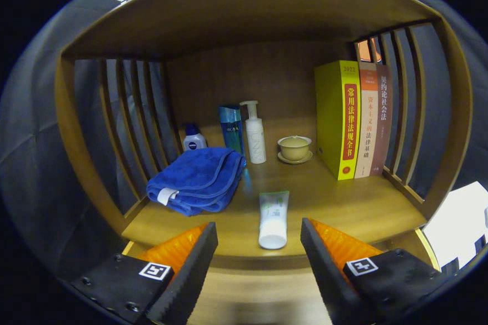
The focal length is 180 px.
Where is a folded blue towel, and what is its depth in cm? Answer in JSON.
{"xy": [197, 180], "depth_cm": 31.0}
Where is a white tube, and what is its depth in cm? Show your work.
Location: (273, 219)
Opposite edges: (260, 219), (287, 220)
Size in the image = sqrt((287 - 260)^2 + (220 - 219)^2) = 27 px
Physical size ≈ 3.7 cm
Depth = focal length * physical size / size in the image = 180 * 3.7 / 27 = 24.7 cm
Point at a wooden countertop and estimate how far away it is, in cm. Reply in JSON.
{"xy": [342, 205], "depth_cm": 27.9}
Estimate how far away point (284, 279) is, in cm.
23.6
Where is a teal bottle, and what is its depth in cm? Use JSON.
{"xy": [232, 129], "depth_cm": 42.5}
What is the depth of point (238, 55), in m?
0.397
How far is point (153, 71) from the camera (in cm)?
37.6
